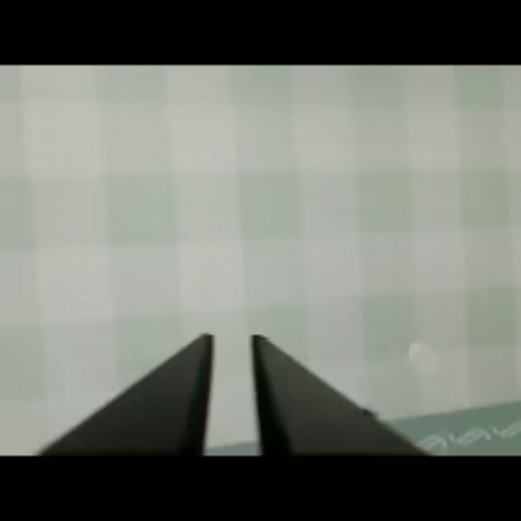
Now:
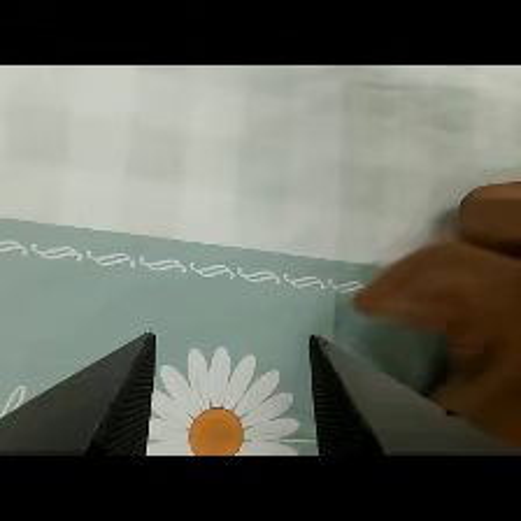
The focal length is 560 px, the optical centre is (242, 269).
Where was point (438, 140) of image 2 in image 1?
[366, 249]
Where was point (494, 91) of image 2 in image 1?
[428, 169]
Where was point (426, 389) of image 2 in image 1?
out of view
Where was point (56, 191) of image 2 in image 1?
out of view
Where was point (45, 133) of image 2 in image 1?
out of view
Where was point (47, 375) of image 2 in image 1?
out of view
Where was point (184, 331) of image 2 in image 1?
out of view
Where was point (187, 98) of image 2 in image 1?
[33, 275]
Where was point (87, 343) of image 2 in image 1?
out of view
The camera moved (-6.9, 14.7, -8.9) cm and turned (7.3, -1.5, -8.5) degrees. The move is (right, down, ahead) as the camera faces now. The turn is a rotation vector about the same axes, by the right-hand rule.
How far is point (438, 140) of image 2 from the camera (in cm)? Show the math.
Same point in image 1: (366, 249)
Lens distortion: small
Corrected for the turn = (366, 249) rotated by (-7.3, 1.5, 8.5) degrees = (378, 340)
Parallax in y = 340 - 140 = 200 px
Pixels from centre = 340 - 269 = 71 px
Depth = (focal length × move down - pixels from centre × move ahead) / parallax = (560 × 14.7 - 71 × (-8.9)) / 200 = (8232 - (-631.9)) / 200 = 8863.9 / 200 = 44.3 cm
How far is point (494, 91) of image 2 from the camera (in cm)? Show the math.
Same point in image 1: (428, 169)
Lens distortion: small
Corrected for the turn = (428, 169) rotated by (-7.3, 1.5, 8.5) degrees = (450, 270)
Parallax in y = 270 - 91 = 179 px
Pixels from centre = 270 - 269 = 1 px
Depth = (focal length × move down - pixels from centre × move ahead) / parallax = (560 × 14.7 - 1 × (-8.9)) / 179 = (8232 - (-8.9)) / 179 = 8240.9 / 179 = 46.0 cm
